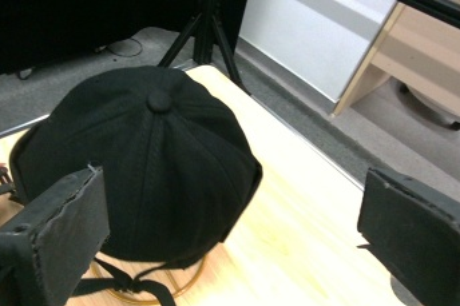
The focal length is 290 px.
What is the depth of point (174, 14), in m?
1.68
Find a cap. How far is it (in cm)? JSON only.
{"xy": [138, 123], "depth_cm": 18.2}
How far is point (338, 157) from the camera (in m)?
1.36
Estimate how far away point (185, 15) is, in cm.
166.8
